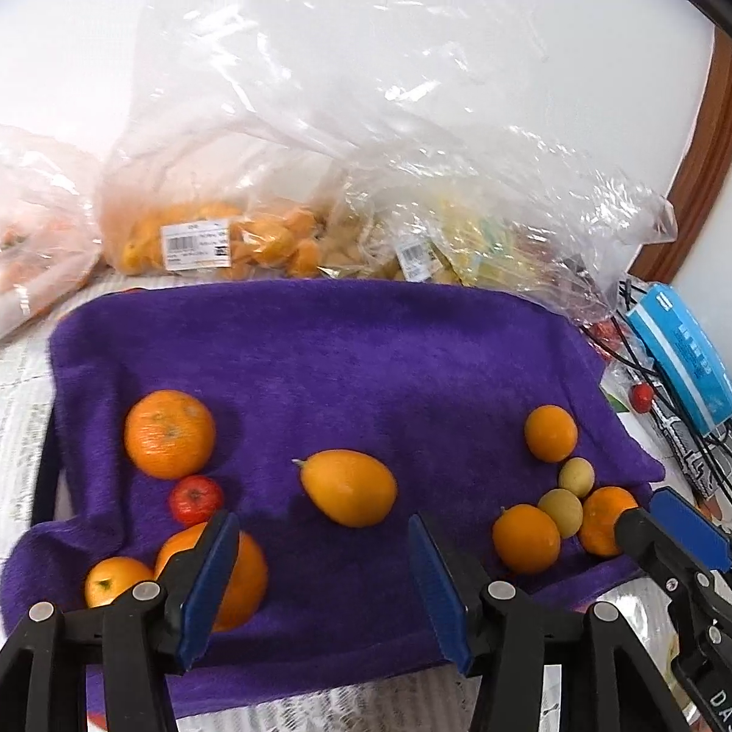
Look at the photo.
the orange mango observed depth - 0.157 metres
the orange mango width estimate - 0.037 metres
the purple towel distance to camera - 0.227 metres
the small red fruit observed depth - 0.150 metres
